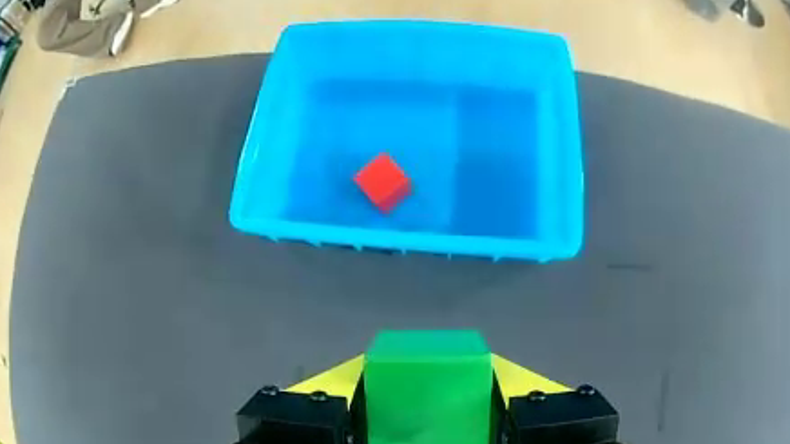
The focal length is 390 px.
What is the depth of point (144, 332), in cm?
26.9
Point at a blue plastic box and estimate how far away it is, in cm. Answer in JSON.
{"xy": [472, 104], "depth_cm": 32.0}
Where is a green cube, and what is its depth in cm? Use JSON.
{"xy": [428, 379], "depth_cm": 9.7}
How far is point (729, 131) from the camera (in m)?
0.326
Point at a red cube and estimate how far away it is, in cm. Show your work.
Location: (383, 182)
Edges: (368, 165), (399, 200)
Apparent span = √((399 - 368)² + (200 - 165)²) = 47 px
True span ≈ 3.4 cm
Depth = focal length × true span / apparent span = 390 × 3.4 / 47 = 28.2 cm
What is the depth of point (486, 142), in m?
0.312
